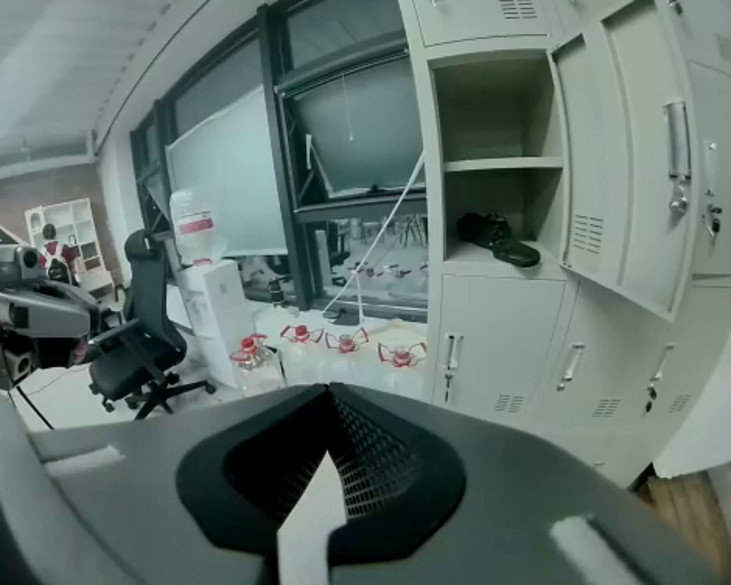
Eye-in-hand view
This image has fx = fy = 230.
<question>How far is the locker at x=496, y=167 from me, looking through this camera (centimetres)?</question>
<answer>43.4 centimetres.</answer>
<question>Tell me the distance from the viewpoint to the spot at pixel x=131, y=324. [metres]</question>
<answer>0.809 metres.</answer>
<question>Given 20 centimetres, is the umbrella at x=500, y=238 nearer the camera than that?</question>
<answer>No.</answer>
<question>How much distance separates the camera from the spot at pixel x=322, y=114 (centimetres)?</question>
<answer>119.6 centimetres.</answer>
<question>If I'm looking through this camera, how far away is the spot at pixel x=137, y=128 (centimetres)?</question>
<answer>180.8 centimetres.</answer>
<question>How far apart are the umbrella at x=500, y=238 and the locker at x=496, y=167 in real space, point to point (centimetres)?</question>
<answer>16.3 centimetres.</answer>
